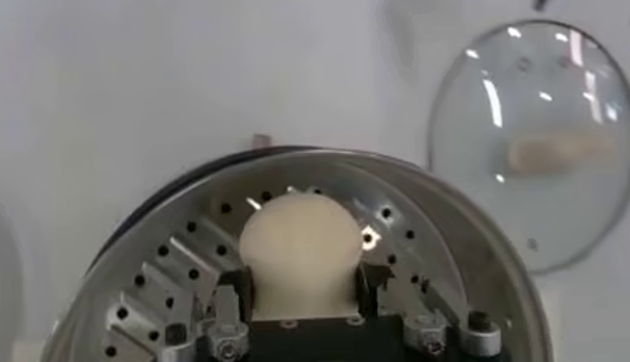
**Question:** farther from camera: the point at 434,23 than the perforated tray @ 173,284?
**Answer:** Yes.

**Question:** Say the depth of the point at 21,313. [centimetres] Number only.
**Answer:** 39.2

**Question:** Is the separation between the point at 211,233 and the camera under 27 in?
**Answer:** Yes.

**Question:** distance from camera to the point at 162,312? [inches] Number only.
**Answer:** 11.3

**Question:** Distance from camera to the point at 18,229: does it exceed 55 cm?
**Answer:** No.

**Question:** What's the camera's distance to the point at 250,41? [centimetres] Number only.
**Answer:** 44.2

